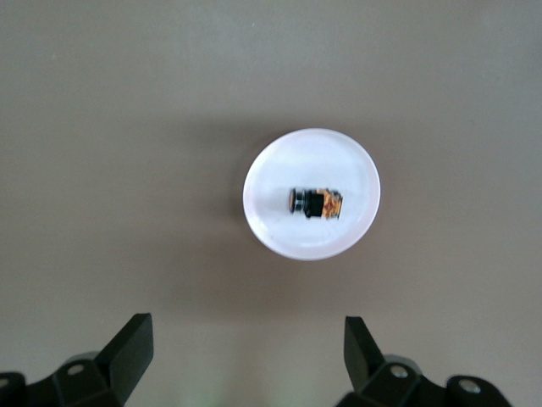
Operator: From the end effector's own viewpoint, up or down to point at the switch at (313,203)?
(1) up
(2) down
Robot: 1
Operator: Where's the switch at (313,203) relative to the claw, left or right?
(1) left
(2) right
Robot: 2
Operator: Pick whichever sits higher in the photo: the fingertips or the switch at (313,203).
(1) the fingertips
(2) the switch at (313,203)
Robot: 2
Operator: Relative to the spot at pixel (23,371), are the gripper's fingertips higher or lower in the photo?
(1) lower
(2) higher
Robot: 2
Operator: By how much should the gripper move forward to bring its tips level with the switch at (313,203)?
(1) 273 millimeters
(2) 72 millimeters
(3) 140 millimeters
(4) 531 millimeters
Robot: 1
